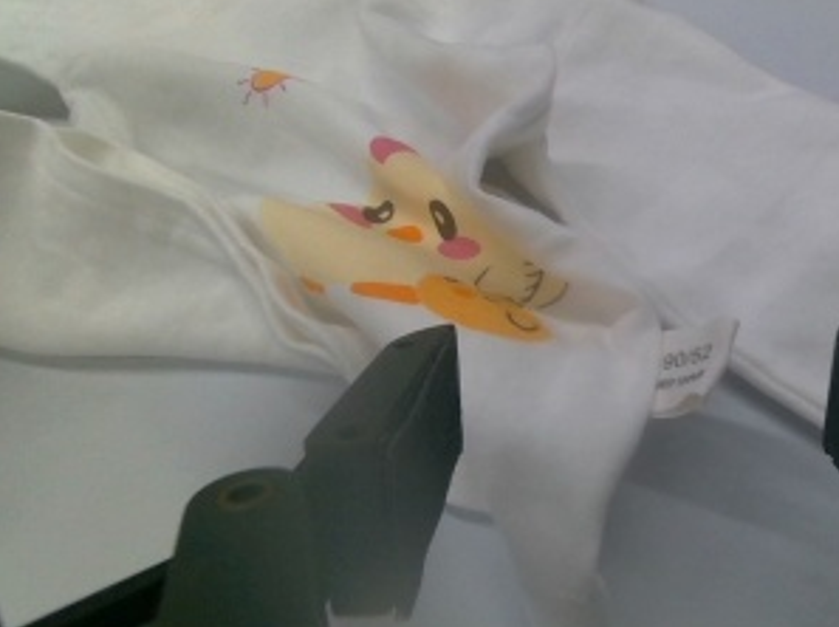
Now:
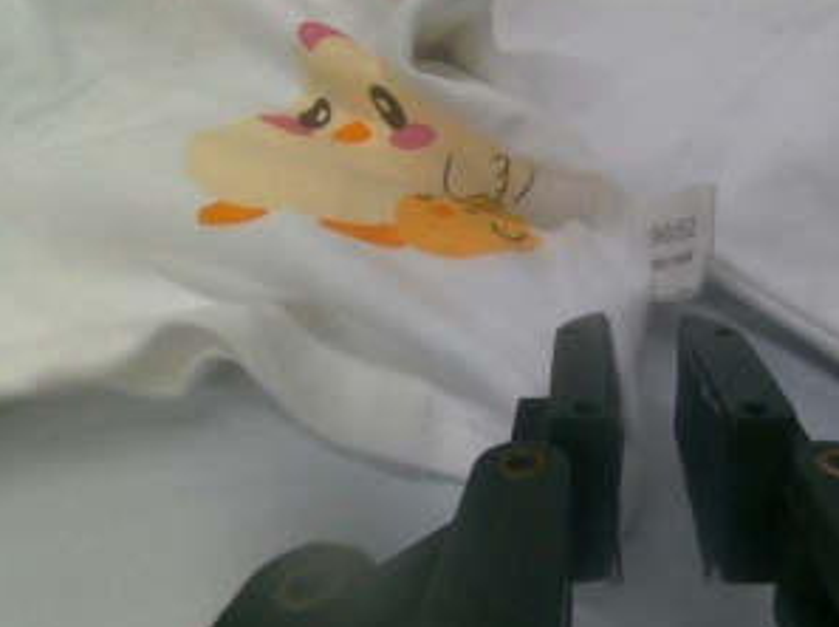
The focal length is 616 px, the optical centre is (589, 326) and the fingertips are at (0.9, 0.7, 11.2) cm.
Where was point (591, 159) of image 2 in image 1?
[628, 279]
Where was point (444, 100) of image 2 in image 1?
[502, 220]
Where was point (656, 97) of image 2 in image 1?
[693, 208]
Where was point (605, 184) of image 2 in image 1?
[636, 300]
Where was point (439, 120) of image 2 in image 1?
[488, 236]
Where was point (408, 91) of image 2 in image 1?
[466, 209]
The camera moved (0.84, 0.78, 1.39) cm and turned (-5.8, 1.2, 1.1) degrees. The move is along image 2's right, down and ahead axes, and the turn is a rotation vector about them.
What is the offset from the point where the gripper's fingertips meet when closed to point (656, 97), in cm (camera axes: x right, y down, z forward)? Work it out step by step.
Same point in image 1: (693, 208)
Lens distortion: small
Corrected for the turn = (693, 208) rotated by (5.8, -1.2, -1.1) degrees = (679, 140)
Disparity in y = 140 - 97 = 43 px
Pixels from centre = 140 - 326 = -186 px
Depth = (focal length · move down - pixels from centre · move ahead) / disparity = (616 · 0.78 - (-186) · 1.39) / 43 = (480.48 - (-258.54)) / 43 = 739.02 / 43 = 17.2 cm
Right of the camera = (x - centre x) · depth / focal length = (656 - 589) · 17.2 / 616 = 1.9 cm
Down from the camera = (y - centre y) · depth / focal length = (97 - 326) · 17.2 / 616 = -6.4 cm
From the fingertips = (right, down, depth) - fingertips = (1.9, -6.4, 17.2) - (0.9, 0.7, 11.2) = (1.0, -7.1, 6.0) cm
Between the fingers? no
